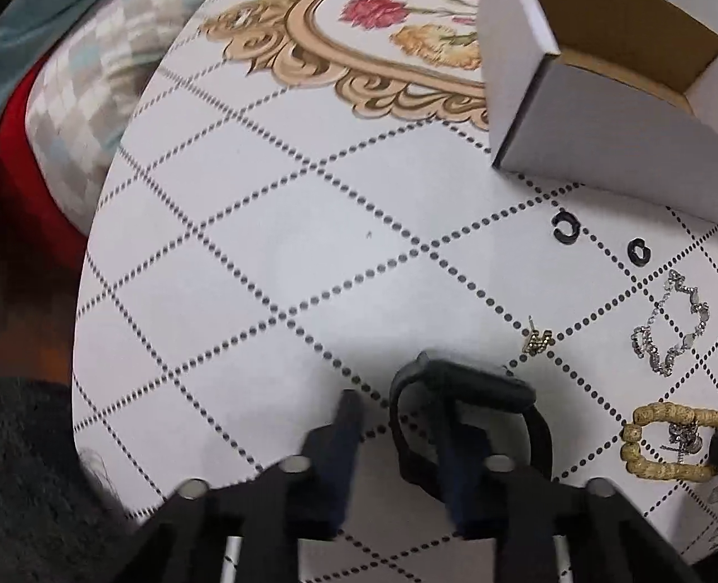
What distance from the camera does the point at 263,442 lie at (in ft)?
0.421

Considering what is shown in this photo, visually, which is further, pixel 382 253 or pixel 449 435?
pixel 382 253

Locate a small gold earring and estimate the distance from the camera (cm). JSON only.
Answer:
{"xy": [538, 342], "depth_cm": 12.4}

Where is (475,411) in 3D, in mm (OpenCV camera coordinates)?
(45, 47, 122)

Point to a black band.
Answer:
(470, 385)

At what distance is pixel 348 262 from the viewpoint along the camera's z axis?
5.43 inches

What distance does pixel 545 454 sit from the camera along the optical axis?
4.08 inches

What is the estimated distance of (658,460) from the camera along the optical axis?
10.5cm

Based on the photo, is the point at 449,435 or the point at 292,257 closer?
the point at 449,435

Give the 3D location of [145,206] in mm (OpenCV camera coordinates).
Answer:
(-117, -47, 156)

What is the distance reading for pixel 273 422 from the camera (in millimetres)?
129

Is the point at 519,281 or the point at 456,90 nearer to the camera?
the point at 519,281

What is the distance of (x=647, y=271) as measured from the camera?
0.122m

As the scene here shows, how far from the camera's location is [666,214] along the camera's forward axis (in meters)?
0.126

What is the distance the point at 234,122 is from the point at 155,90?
91 mm

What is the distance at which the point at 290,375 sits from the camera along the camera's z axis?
0.132m

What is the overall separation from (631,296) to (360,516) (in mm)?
156

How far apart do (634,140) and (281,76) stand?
0.584 feet

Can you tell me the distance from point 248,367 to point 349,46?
18.0 cm
